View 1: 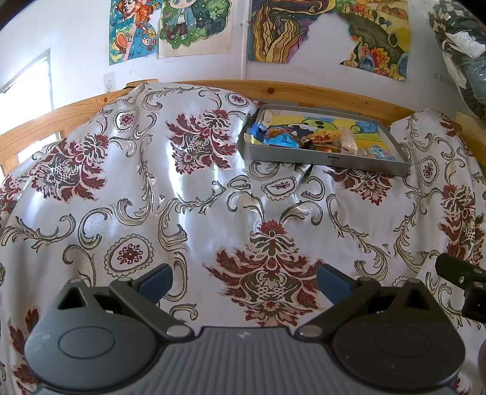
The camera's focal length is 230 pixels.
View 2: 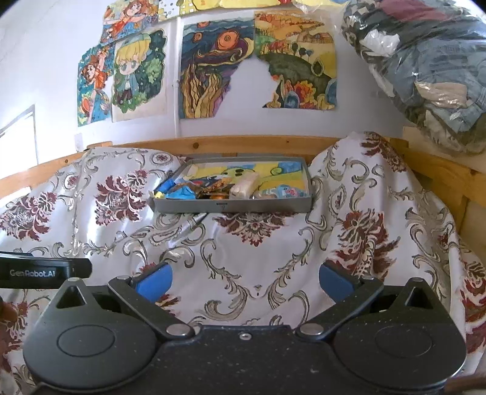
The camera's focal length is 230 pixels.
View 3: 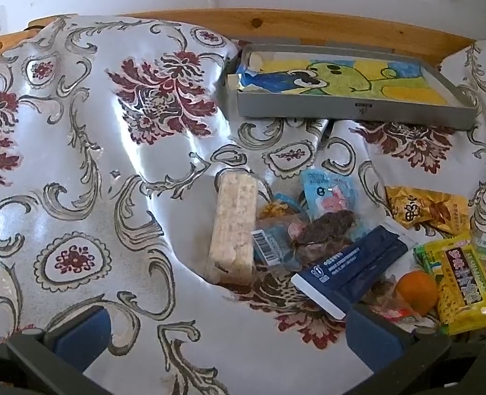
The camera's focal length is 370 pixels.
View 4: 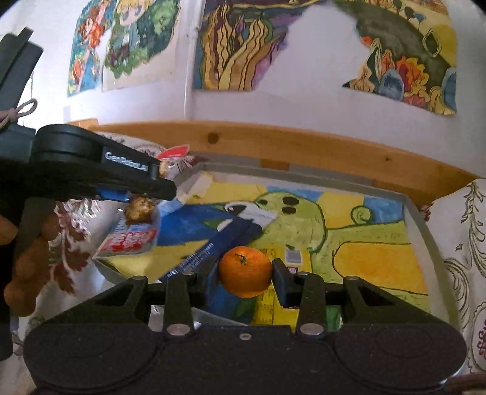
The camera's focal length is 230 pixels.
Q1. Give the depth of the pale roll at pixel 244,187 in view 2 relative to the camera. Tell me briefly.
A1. Looks like 475 mm.

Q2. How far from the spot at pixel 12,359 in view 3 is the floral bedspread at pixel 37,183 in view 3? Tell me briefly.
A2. Somewhere around 311 mm.

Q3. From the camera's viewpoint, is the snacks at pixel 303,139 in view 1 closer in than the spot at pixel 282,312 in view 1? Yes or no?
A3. No

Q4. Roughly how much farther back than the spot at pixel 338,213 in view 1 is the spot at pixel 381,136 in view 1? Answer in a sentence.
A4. I'd say 166 mm.

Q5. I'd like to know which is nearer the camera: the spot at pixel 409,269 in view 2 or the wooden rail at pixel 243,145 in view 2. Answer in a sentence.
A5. That's the spot at pixel 409,269 in view 2.

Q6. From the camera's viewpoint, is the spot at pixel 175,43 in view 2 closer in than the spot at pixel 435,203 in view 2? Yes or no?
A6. No

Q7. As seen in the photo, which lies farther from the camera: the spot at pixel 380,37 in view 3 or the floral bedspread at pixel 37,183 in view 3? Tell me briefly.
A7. Looks like the spot at pixel 380,37 in view 3.

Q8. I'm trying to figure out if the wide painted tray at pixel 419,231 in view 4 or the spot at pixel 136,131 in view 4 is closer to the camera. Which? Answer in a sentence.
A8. It's the wide painted tray at pixel 419,231 in view 4.

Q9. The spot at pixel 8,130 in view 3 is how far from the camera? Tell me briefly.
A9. About 362 mm.

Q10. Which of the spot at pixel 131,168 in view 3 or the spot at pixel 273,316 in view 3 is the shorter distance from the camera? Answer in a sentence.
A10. The spot at pixel 273,316 in view 3 is nearer.

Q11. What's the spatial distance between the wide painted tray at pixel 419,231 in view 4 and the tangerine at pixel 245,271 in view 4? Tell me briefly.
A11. Around 254 mm.

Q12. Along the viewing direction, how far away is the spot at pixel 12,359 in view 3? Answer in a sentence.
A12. It's 73 mm away.

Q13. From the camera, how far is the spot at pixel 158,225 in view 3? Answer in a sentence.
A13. The camera is 325 mm from the spot at pixel 158,225 in view 3.

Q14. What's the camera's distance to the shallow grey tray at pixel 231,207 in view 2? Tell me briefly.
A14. Approximately 473 mm.

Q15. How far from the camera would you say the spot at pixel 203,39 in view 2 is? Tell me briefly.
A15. Roughly 618 mm from the viewpoint.

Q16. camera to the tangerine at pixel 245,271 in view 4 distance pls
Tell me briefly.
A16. 123 mm from the camera.

